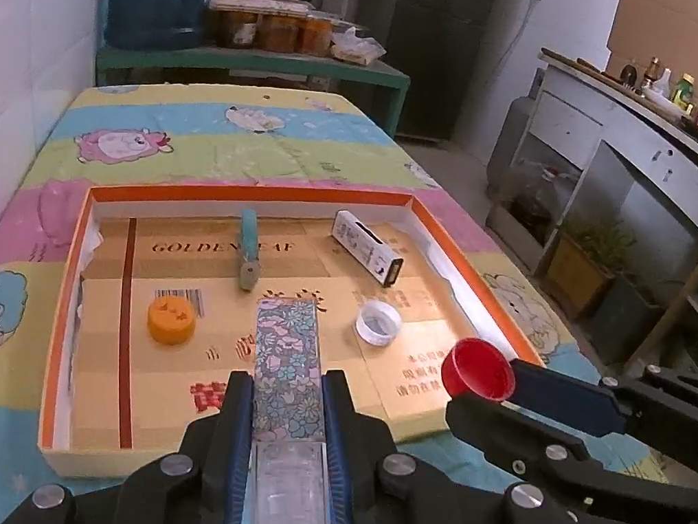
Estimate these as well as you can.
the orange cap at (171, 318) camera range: 9.5in
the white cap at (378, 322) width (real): 1.2in
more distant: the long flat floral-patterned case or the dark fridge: the dark fridge
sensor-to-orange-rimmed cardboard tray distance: 9.4in
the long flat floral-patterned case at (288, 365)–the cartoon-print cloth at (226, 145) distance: 16.5in
